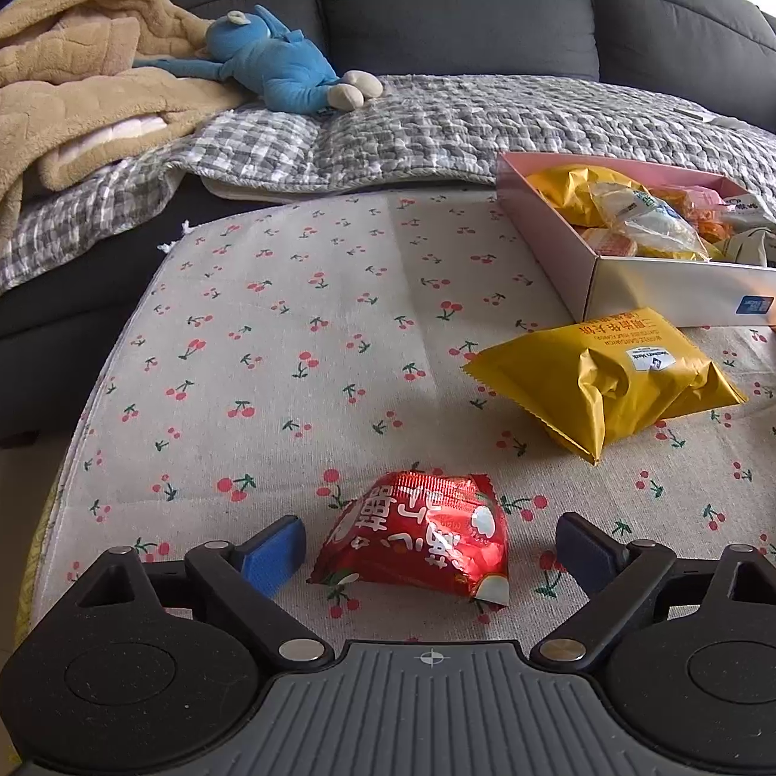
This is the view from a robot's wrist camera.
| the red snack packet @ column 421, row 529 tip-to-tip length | 2 inches |
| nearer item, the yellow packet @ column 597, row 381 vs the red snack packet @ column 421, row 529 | The red snack packet |
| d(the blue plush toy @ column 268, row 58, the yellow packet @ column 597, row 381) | 27 inches |
